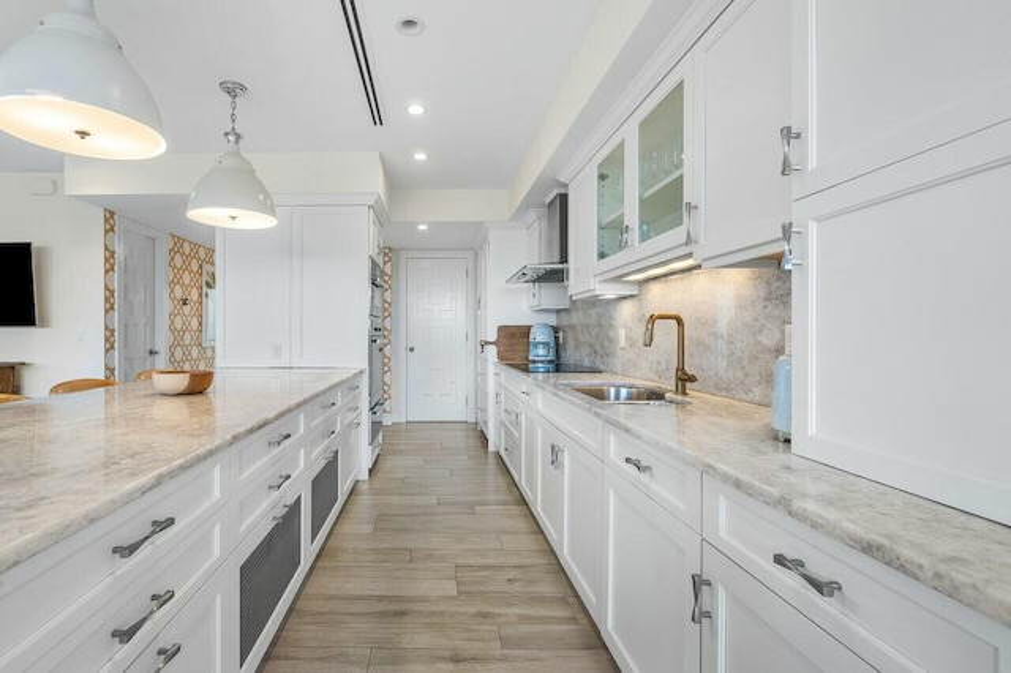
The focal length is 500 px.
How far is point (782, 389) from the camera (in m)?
1.161
